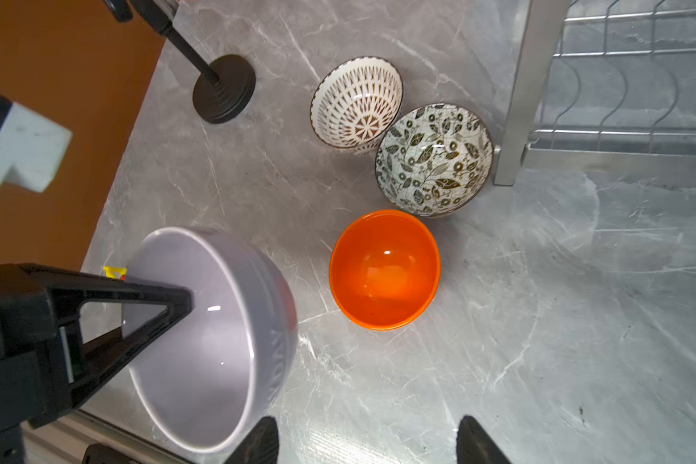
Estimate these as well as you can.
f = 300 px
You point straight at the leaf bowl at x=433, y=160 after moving 7.3 cm right and 3.1 cm up.
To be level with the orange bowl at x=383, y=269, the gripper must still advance 23.0 cm.
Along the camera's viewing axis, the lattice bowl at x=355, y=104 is 39.0 cm out.
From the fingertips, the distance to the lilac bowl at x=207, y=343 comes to 16.4 cm.
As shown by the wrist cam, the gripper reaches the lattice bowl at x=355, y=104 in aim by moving up.
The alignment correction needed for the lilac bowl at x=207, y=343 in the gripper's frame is 11.5 cm left and 5.5 cm down.
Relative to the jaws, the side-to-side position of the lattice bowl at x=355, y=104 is 1.9 cm left.
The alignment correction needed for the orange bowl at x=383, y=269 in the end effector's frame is 1.6 cm right and 6.6 cm down.
